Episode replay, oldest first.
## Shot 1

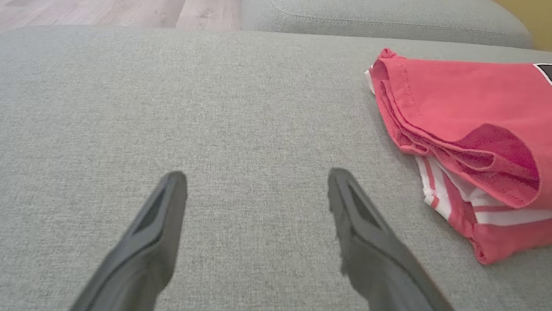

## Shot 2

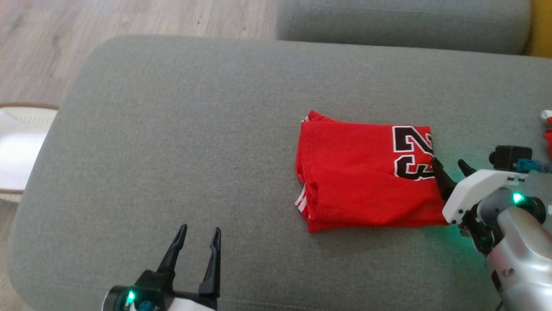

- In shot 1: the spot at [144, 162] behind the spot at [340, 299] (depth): 50 millimetres
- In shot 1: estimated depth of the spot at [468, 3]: 766 millimetres
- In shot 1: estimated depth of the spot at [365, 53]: 423 millimetres
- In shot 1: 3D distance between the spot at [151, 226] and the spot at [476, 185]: 192 millimetres
